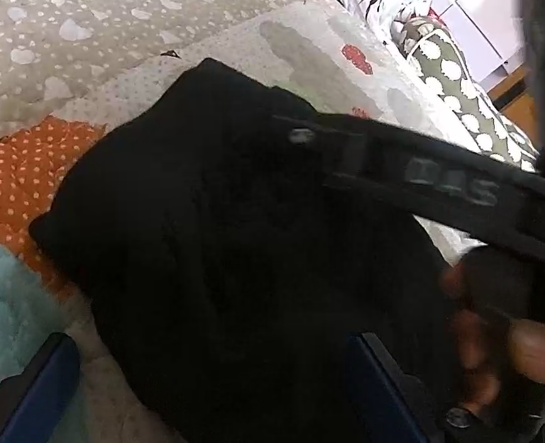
<question>What's the camera-distance offset of the spot at pixel (515, 29) beyond the spot at pixel (420, 432) in mm? No need to be exact. Just the number.</question>
<answer>1566</answer>
<question>Check whether the spot at pixel (221, 97) lies at a greater depth than the spot at pixel (320, 376). Write 1 for yes and 0 for no.</question>
<answer>1</answer>
<question>whats closer to the camera the spot at pixel (141, 36) or the spot at pixel (47, 364)</question>
<answer>spot at pixel (47, 364)</answer>
<question>Quick check: how far is the spot at pixel (506, 88) from the spot at pixel (420, 432) in mm? No need to be exact. Just the number.</question>
<answer>2994</answer>
<question>The spot at pixel (506, 88) — depth in mm? No need to be exact. Just the number.</question>
<answer>2326</answer>
